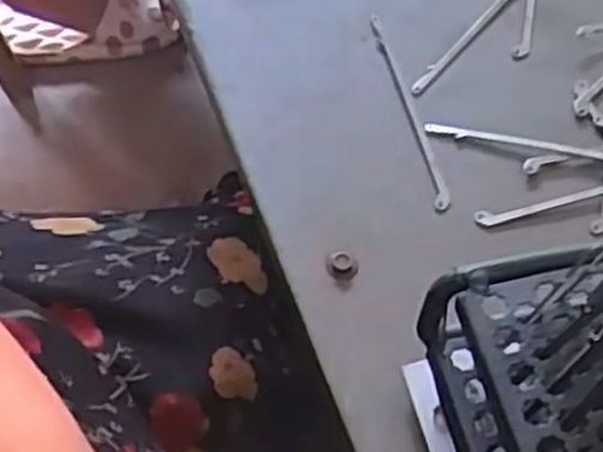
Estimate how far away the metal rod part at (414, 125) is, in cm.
41.1
